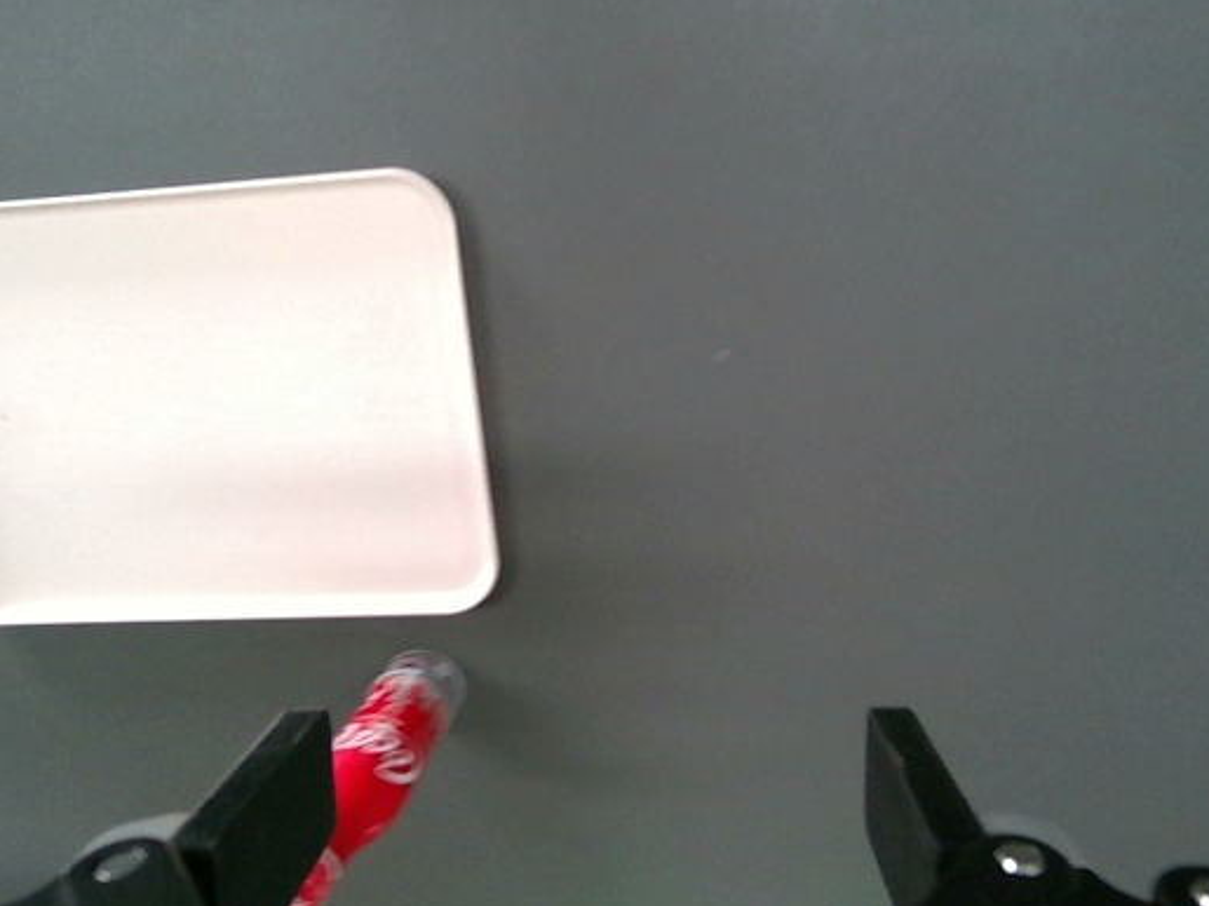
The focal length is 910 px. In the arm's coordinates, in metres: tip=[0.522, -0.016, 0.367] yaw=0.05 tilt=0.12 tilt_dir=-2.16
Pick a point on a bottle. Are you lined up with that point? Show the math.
Bottle: at (383, 747)
Going straight down, the gripper lands at: (680, 358)
Offset right in the picture: about -0.156 m
Offset up in the picture: about -0.191 m
Picture right, in the arm's axes = (cos(yaw), sin(yaw)) = (cos(0.05), sin(0.05)) = (0.999, 0.050)
Picture up, in the arm's axes = (-sin(yaw), cos(yaw)) = (-0.050, 0.999)
Move = offset right * picture right + offset up * picture up = -0.156 * (0.999, 0.050) + (-0.191) * (-0.050, 0.999) = (-0.146, -0.199) m
Target = tip + move = (0.522, -0.016) + (-0.146, -0.199) = (0.376, -0.215) m
Length of the move = sqrt((-0.146)^2 + (-0.199)^2) = 0.247 m
Lined up (within 0.02 m)? 0.247 >= 0.02, so no
